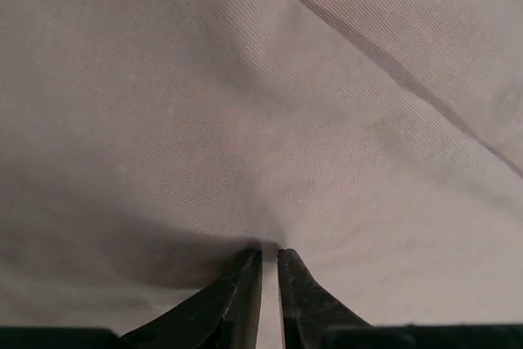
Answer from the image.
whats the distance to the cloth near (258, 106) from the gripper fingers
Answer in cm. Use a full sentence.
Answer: Distance from the claw tips to the cloth near (258, 106) is estimated at 5.4 cm.
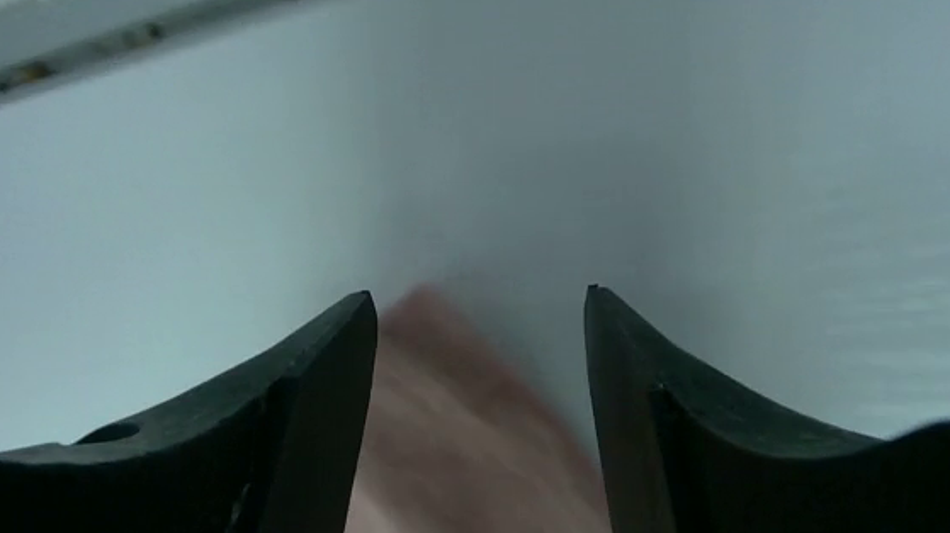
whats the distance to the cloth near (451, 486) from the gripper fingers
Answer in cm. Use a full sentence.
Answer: Distance from the claw tips to the cloth near (451, 486) is estimated at 5.5 cm.
